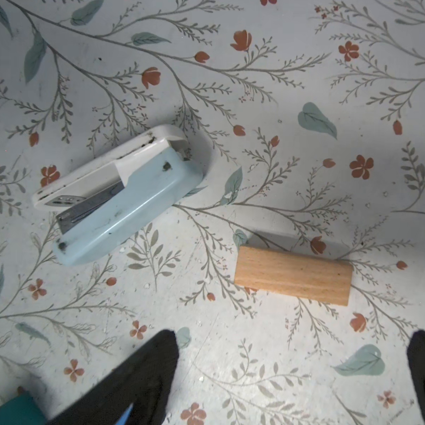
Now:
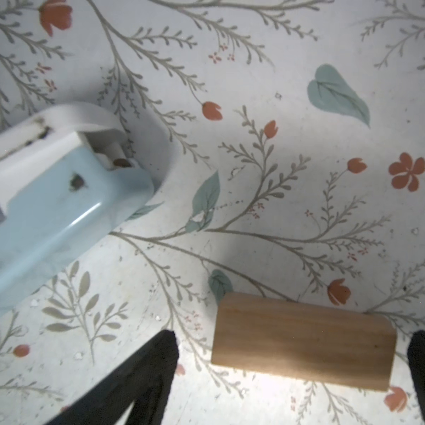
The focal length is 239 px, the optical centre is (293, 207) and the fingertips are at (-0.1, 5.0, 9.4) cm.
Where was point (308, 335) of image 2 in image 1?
[295, 265]
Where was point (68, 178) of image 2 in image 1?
[162, 164]
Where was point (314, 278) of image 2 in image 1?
[301, 236]
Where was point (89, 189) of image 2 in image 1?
[172, 170]
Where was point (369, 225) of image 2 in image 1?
[337, 201]
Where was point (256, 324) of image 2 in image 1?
[262, 258]
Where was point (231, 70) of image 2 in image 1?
[252, 106]
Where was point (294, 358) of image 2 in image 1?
[286, 281]
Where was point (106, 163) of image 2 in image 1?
[181, 157]
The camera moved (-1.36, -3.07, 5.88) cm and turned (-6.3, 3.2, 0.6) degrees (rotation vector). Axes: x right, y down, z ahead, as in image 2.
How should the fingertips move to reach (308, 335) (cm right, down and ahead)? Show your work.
Match in image 1: (295, 265)
Lens distortion: small
With the camera's turn undone = (295, 265) rotated by (6.3, -3.2, -0.6) degrees = (282, 238)
Parallax in y = 238 - 335 = -97 px
Pixels from centre = 238 - 207 = 31 px
Depth = (focal length * move down - pixels from centre * move ahead) / parallax = (239 * (-3.07) - 31 * 5.88) / (-97) = (-733.73 - 182.28) / (-97) = -916.01 / (-97) = 9.4 cm
Right of the camera: about 0.6 cm
Down from the camera: about 4.7 cm
Offset = (right, down, depth) - fingertips = (0.6, 4.7, 9.4) - (-0.1, 5.0, 9.4) = (0.7, -0.3, 0.0) cm
If I closed now, would that point be between the fingertips? yes
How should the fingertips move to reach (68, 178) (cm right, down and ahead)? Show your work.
Match in image 1: (162, 164)
Lens distortion: small
With the camera's turn undone = (162, 164) rotated by (6.3, -3.2, -0.6) degrees = (140, 136)
Parallax in x = 140 - 68 = 72 px
Pixels from centre = 140 - 293 = -153 px
Depth = (focal length * move right - pixels from centre * move ahead) / parallax = (239 * (-1.36) - (-153) * 5.88) / 72 = (-325.04 - (-899.64)) / 72 = 574.6 / 72 = 8.0 cm
Right of the camera = (x - centre x) * depth / focal length = (68 - 293) * 8.0 / 239 = -7.5 cm
Down from the camera = (y - centre y) * depth / focal length = (178 - 207) * 8.0 / 239 = -1.0 cm
Offset = (right, down, depth) - fingertips = (-7.5, -1.0, 8.0) - (-0.1, 5.0, 9.4) = (-7.4, -6.0, -1.4) cm
If I closed now, would that point be between the fingertips? no
